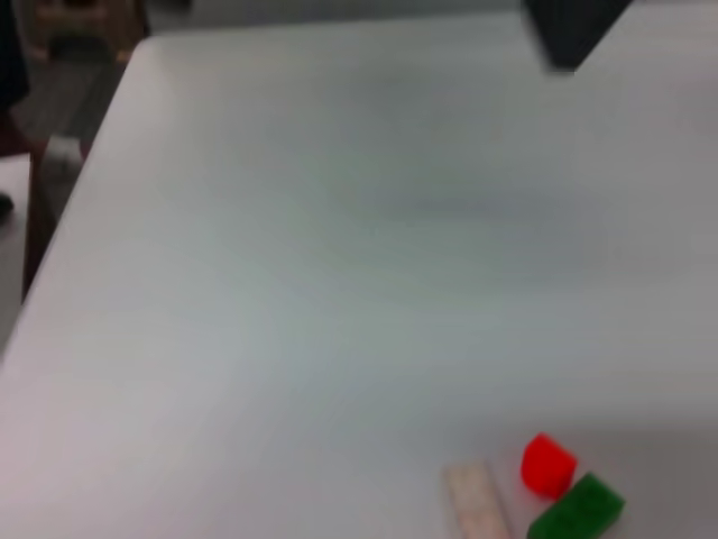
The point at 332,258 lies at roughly 34 centimetres from the camera.
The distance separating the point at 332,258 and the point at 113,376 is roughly 11 centimetres.
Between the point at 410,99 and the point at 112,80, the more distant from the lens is the point at 112,80.
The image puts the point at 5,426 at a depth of 27 centimetres.
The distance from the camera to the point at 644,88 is 45 centimetres.
